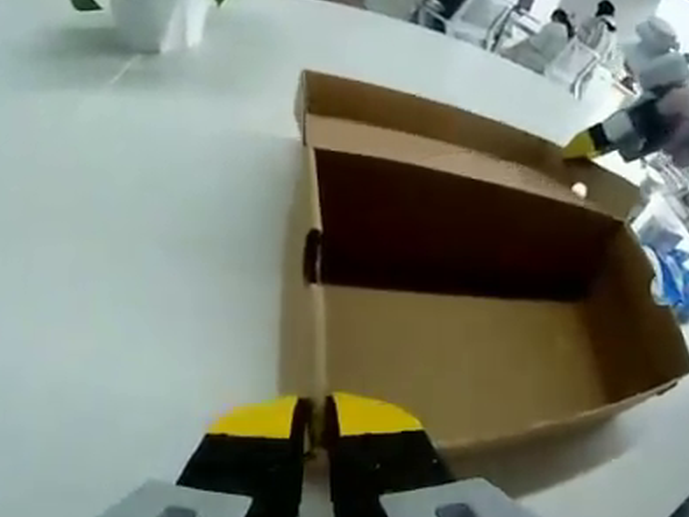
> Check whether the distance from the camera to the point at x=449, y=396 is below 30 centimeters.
yes
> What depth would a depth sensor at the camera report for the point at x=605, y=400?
approx. 23.4 centimeters
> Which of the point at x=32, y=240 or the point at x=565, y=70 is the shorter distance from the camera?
the point at x=32, y=240
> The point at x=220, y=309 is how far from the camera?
approx. 21.8 centimeters
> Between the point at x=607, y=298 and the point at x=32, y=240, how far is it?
approx. 47.5 centimeters
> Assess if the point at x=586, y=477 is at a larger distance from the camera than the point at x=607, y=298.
no
